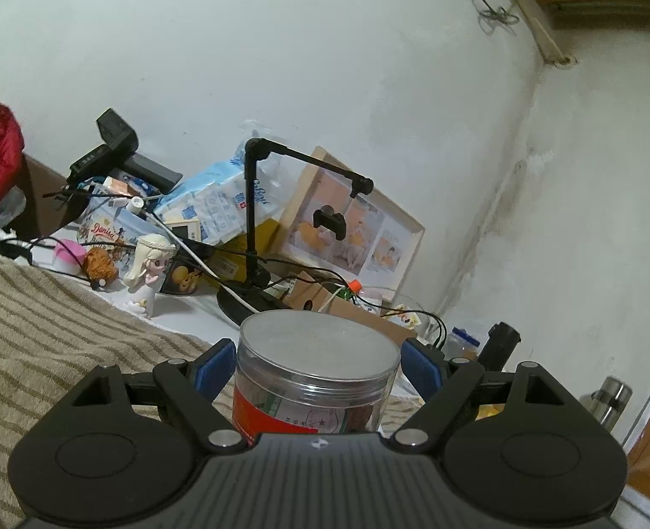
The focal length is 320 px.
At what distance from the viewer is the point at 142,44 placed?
0.425 meters

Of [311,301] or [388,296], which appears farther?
[388,296]

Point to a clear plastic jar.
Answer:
(316, 375)

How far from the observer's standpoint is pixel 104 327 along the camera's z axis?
0.764ft

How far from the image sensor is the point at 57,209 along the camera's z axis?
33.3 centimetres

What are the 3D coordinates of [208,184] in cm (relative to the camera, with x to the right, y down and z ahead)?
(-16.0, -11.1, 41.0)

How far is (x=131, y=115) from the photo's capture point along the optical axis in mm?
467

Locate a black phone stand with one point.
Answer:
(253, 223)

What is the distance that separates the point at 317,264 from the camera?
66.9 centimetres

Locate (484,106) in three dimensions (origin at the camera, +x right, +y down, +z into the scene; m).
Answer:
(0.499, -0.495, 0.816)

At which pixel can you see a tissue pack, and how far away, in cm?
(211, 201), 42.0 cm

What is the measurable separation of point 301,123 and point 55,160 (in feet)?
1.678

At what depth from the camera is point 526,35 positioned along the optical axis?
2.702 feet

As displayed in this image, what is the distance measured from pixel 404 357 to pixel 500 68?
1123 millimetres

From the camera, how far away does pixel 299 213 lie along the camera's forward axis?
601 millimetres

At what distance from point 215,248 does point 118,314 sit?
19.5 centimetres

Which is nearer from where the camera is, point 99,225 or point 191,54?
point 99,225

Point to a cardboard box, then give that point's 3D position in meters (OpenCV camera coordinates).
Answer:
[321,299], at (-0.006, 0.062, 0.561)

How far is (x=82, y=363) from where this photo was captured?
6.50 inches

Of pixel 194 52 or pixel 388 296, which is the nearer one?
pixel 194 52

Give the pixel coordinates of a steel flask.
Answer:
(610,397)

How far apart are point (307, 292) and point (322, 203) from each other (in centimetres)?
18.2

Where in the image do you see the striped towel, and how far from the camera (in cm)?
(67, 346), 17.6 cm
